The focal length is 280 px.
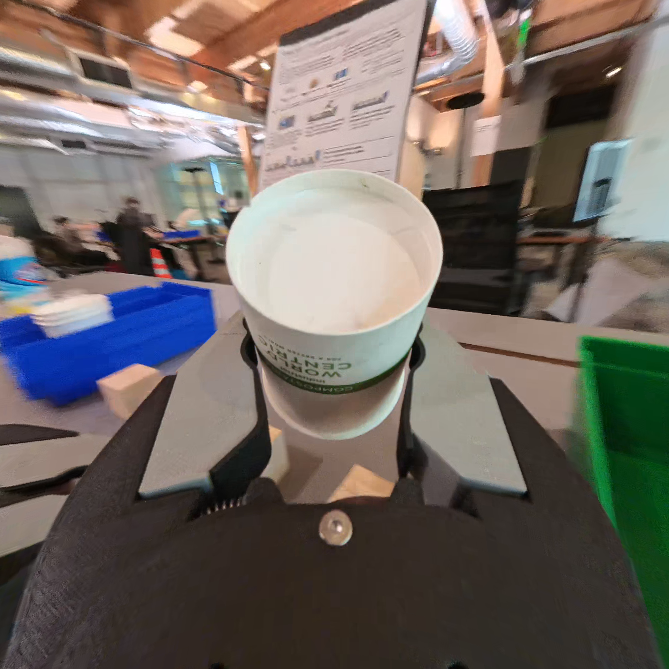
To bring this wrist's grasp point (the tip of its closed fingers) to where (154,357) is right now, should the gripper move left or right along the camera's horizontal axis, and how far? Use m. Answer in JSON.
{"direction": "left", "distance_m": 0.319}

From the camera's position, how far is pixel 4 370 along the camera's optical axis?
531 mm

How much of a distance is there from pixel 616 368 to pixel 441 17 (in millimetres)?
4302

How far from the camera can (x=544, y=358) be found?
42.7cm

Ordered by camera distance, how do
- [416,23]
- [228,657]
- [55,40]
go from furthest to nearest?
[55,40] → [416,23] → [228,657]

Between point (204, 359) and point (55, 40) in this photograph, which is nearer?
point (204, 359)

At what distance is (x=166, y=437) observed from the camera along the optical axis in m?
0.070

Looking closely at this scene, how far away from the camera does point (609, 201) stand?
132.2cm

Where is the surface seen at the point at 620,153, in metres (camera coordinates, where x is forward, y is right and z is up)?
(1.249, 1.273, 0.804)

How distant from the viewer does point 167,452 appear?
66mm

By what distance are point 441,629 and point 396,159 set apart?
18.89 inches

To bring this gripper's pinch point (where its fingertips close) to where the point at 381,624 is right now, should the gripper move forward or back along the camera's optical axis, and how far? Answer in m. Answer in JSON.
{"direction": "back", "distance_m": 0.113}

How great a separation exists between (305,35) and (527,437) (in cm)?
72.1

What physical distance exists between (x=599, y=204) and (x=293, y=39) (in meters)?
1.535

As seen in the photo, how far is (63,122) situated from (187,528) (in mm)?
7581

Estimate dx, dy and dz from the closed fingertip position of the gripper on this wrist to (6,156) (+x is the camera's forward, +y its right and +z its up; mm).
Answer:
(4745, -5718, 3095)

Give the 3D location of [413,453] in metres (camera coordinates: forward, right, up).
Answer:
(0.071, 0.020, -0.030)

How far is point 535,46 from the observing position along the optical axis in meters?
4.895

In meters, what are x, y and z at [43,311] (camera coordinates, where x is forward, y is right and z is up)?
(0.413, -0.429, 0.034)

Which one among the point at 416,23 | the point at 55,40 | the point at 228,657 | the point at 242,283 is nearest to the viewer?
the point at 228,657

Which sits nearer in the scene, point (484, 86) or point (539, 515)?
point (539, 515)

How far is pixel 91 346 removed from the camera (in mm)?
416

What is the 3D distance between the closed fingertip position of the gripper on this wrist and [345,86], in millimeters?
494

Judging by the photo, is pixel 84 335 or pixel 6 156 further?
pixel 6 156

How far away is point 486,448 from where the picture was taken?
0.223ft

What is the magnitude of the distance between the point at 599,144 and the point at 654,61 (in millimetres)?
5573

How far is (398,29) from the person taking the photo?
0.417 m
